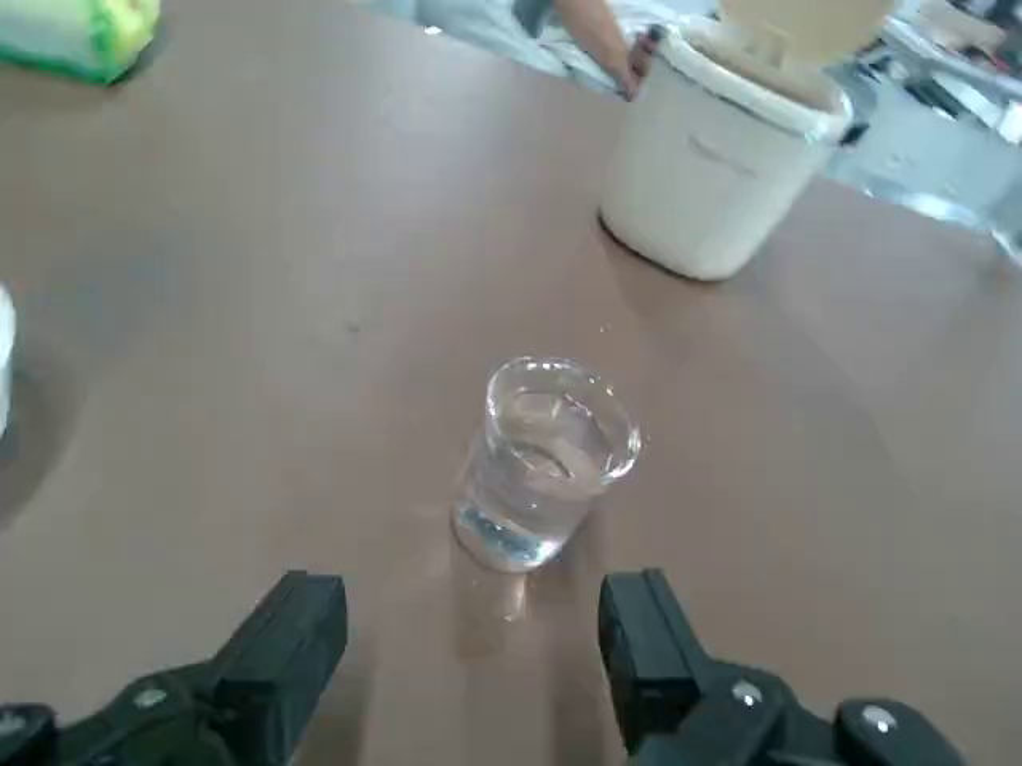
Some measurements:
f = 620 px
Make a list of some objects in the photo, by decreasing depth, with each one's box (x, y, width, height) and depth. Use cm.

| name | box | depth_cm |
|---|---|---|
| white plastic bucket | [600, 19, 251, 260] | 38.5 |
| white cup | [0, 284, 16, 152] | 20.7 |

